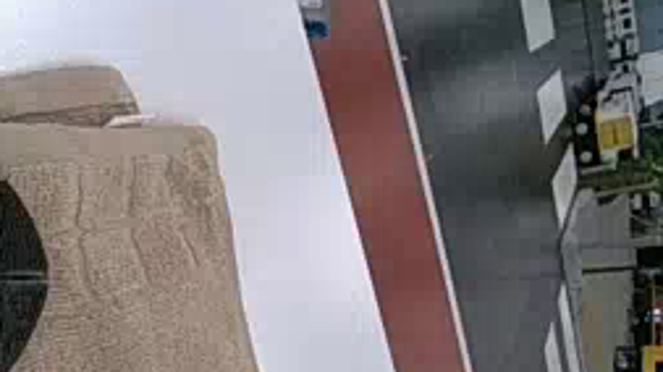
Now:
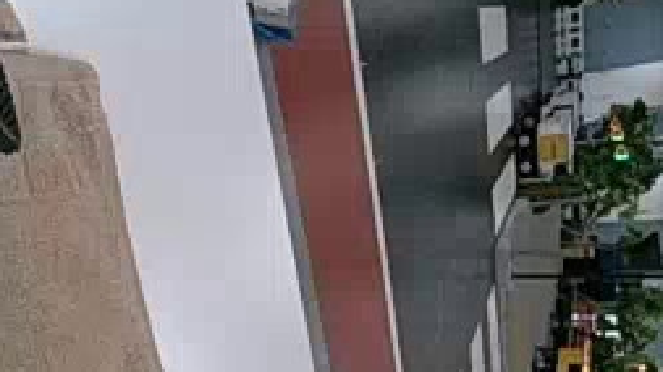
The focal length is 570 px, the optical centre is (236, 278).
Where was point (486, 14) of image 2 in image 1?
[528, 1]
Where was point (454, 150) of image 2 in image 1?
[508, 144]
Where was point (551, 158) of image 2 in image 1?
[613, 144]
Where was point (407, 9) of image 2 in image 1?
[445, 0]
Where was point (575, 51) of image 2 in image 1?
[627, 32]
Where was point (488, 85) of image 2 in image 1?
[537, 73]
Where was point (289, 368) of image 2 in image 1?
[364, 359]
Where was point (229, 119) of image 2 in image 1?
[263, 41]
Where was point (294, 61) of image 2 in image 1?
[336, 60]
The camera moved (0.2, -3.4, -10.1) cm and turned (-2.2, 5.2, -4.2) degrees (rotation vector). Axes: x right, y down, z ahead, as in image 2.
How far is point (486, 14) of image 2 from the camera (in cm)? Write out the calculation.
Match in image 1: (528, 1)
Lens distortion: small
Without the rotation = (528, 1) rotated by (2.2, -5.2, 4.2) degrees = (490, 6)
Parallax in y = 6 − 14 = -8 px, too small to triangulate
Depth by eye ≈ 610.3 cm
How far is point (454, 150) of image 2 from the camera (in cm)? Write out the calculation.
Match in image 1: (508, 144)
Lens distortion: small
Without the rotation = (508, 144) rotated by (2.2, -5.2, 4.2) degrees = (459, 144)
Parallax in y = 144 − 150 = -6 px, too small to triangulate
Depth by eye ≈ 474.1 cm
